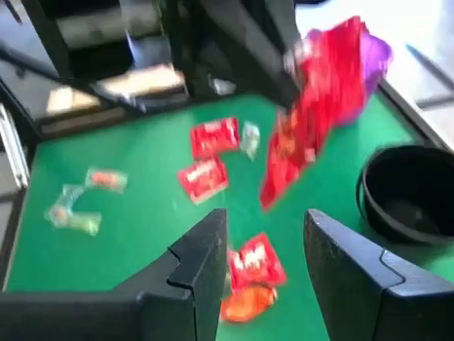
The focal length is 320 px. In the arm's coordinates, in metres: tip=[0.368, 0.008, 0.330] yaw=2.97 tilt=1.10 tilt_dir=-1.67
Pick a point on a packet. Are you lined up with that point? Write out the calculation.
Packet: at (315, 108)
Going straight down, the gripper lands: below the image
Gap right in the image ≈ 0.020 m
Gap up in the image ≈ 0.042 m
Image right, in the arm's axes = (cos(yaw), sin(yaw)) = (cos(2.97), sin(2.97)) = (-0.985, 0.171)
Image up, in the arm's axes = (-sin(yaw), cos(yaw)) = (-0.171, -0.985)
Move = gap right × image right + gap up × image up = 0.020 × (-0.985, 0.171) + 0.042 × (-0.171, -0.985) = (-0.027, -0.038) m
Target = tip + move = (0.368, 0.008) + (-0.027, -0.038) = (0.341, -0.030) m
Length of the move = √((-0.027)² + (-0.038)²) = 0.047 m
Lined up (within 0.02 m)? 0.047 ≥ 0.02, so no
